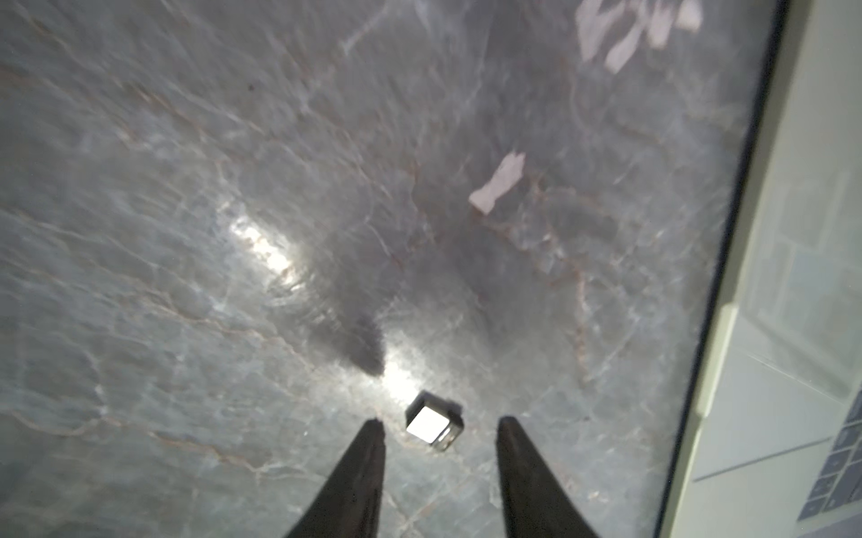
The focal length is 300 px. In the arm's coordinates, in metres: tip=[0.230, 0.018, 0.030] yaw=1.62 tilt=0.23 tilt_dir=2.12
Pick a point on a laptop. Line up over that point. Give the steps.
Laptop: at (767, 467)
Where the gripper would land: (423, 386)
Offset right in the picture ≈ 0.186 m
Offset up in the picture ≈ -0.075 m
Picture right, in the arm's axes = (cos(yaw), sin(yaw)) = (cos(1.62), sin(1.62)) = (-0.049, 0.999)
Picture up, in the arm's axes = (-sin(yaw), cos(yaw)) = (-0.999, -0.049)
Move = offset right · picture right + offset up · picture up = 0.186 · (-0.049, 0.999) + (-0.075) · (-0.999, -0.049) = (0.066, 0.189) m
Target = tip + move = (0.230, 0.018) + (0.066, 0.189) = (0.296, 0.207) m
Length of the move = √(0.066² + 0.189²) = 0.200 m
Lined up already (within 0.02 m)? 0.200 ≥ 0.02, so no
